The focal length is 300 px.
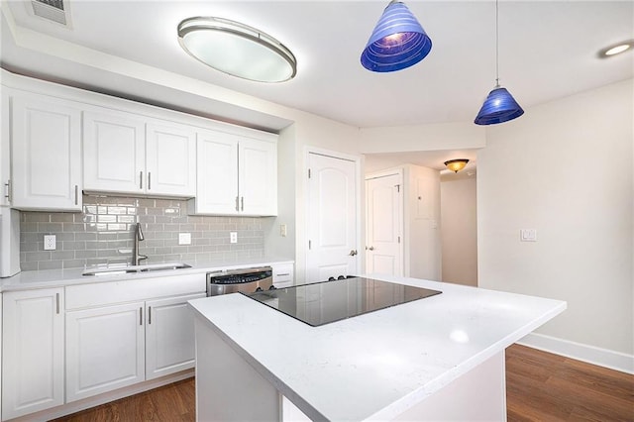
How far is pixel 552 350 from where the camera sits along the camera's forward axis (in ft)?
9.71

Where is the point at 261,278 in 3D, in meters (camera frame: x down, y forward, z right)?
(0.61, 2.70, -0.50)

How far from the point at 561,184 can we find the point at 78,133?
420 cm

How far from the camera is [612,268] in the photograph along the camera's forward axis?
2.63m

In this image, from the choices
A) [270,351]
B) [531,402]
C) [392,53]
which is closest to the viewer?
[270,351]

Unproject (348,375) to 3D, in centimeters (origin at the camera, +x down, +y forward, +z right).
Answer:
(39, 71, 7)

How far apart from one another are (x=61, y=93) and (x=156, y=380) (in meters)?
2.22

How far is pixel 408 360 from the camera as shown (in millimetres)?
796

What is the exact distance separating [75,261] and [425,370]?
8.96 feet

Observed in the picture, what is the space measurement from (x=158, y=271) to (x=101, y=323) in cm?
47

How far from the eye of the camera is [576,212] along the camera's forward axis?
2.83 meters

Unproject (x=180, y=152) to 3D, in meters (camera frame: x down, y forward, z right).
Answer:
(-0.52, 2.67, -1.21)

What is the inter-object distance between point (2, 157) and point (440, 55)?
2956mm

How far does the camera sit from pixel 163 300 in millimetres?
2287

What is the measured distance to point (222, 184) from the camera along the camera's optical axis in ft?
9.59

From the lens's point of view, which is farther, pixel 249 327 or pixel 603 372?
pixel 603 372

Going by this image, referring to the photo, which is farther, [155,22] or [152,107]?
[152,107]

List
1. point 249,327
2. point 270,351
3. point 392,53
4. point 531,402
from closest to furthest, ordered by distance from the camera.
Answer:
point 270,351, point 249,327, point 392,53, point 531,402

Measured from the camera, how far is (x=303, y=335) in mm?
968

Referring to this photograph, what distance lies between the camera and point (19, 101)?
198 cm

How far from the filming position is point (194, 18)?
1.71 m

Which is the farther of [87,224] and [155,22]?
[87,224]

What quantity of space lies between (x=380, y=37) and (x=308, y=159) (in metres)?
2.17
